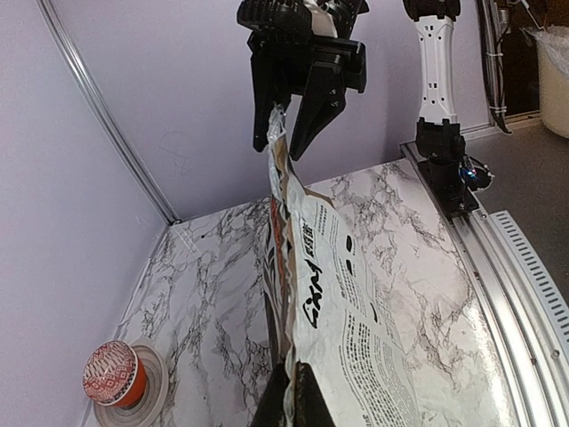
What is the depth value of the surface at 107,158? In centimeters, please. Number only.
71.6
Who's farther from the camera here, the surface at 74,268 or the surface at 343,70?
surface at 74,268
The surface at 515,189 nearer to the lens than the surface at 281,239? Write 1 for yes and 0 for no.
0
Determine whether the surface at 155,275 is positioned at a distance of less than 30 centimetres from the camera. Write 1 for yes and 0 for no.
0
